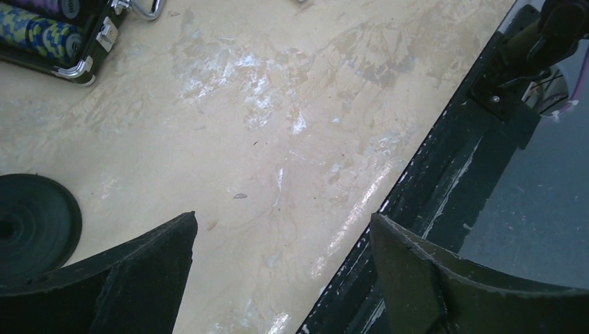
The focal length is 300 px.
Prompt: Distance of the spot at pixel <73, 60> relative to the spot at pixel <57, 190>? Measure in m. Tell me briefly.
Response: Approximately 0.130 meters.

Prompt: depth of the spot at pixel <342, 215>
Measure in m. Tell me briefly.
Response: 0.357 meters, roughly.

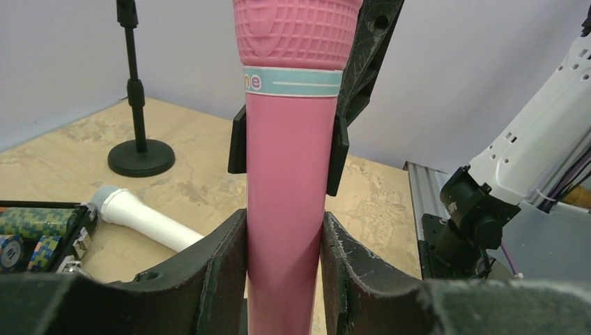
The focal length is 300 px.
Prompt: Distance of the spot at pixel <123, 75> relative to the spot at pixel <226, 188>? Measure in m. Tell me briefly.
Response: Approximately 0.456 meters.

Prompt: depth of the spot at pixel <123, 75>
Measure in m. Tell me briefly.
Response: 0.730 meters, roughly.

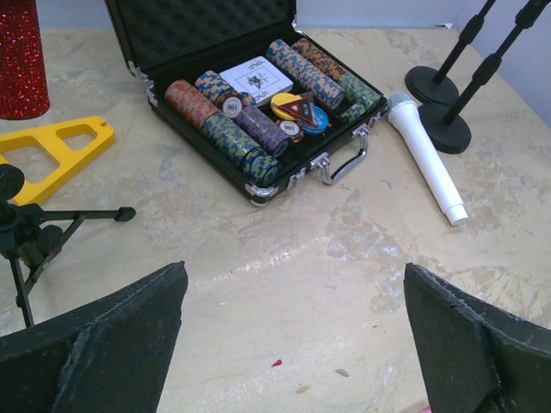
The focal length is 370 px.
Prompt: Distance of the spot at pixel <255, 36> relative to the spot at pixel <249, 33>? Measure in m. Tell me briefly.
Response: Approximately 0.010 meters.

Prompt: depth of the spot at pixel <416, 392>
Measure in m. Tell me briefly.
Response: 0.365 meters, roughly.

